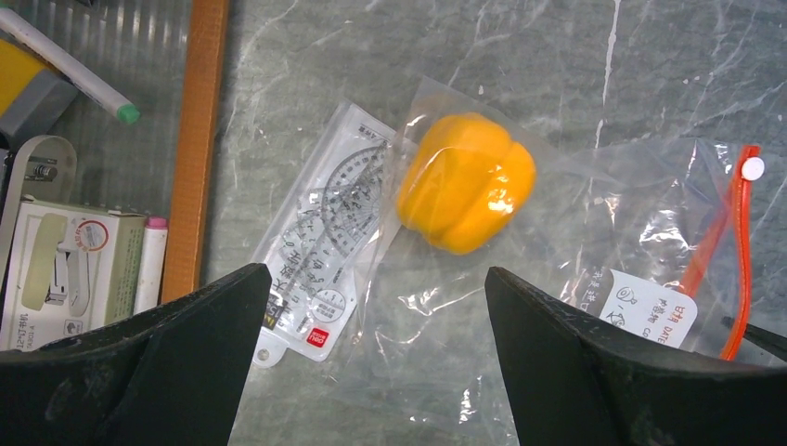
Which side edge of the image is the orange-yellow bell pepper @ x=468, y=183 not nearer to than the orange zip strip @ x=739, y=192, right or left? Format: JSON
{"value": "right"}

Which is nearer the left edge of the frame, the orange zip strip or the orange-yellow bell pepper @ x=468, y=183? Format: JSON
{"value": "the orange-yellow bell pepper"}

